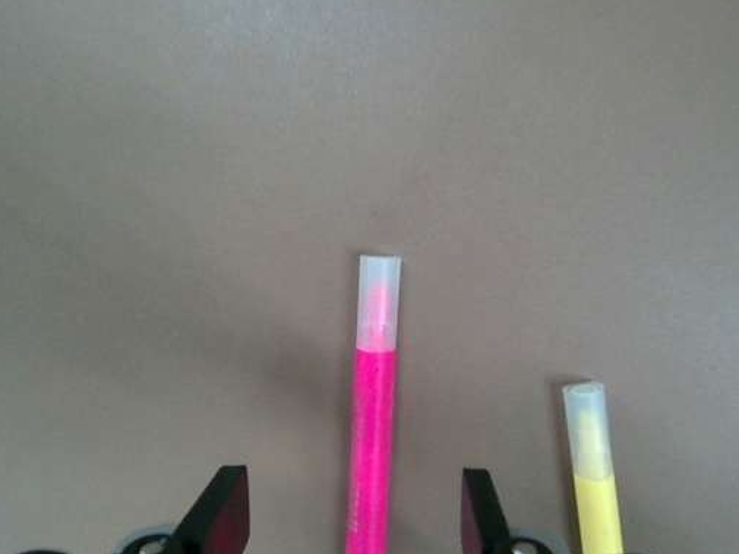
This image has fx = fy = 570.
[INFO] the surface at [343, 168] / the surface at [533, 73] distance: 78 mm.
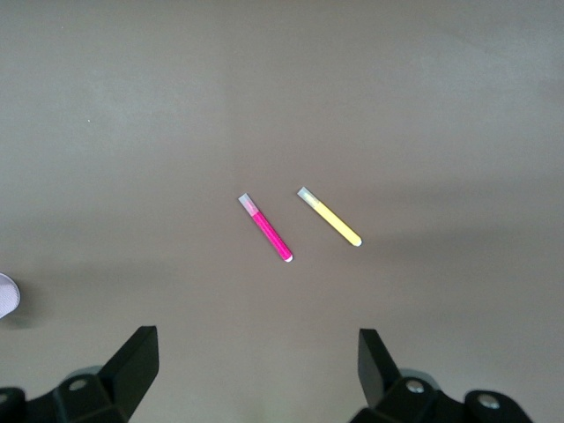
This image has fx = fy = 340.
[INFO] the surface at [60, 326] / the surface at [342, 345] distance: 505 mm.
